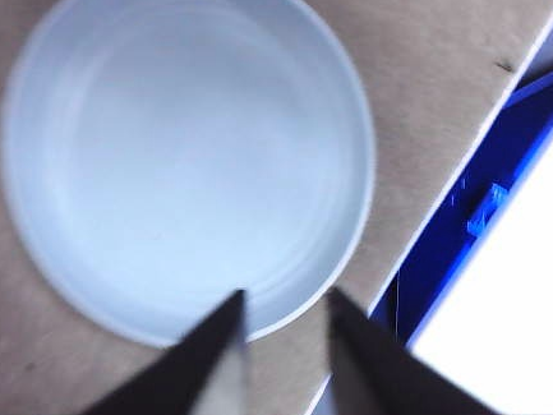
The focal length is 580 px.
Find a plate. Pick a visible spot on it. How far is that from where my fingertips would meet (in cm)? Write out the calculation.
Where the fingertips would meet: at (291, 328), depth ~ 12.3 cm
Plate: at (188, 132), depth ~ 31.1 cm
Ahead = object depth - fingertip depth = 31.1 - 12.3 = 18.8 cm
Right of the fingertips ~ -5.4 cm
Down from the fingertips ~ -6.1 cm
Straight-line distance = sqrt(ahead**2 + right**2 + down**2) = sqrt(18.8**2 + (-5.4)**2 + (-6.1)**2) = 20.5 cm
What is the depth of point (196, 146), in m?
0.311
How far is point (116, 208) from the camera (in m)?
0.325
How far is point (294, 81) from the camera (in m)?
0.293
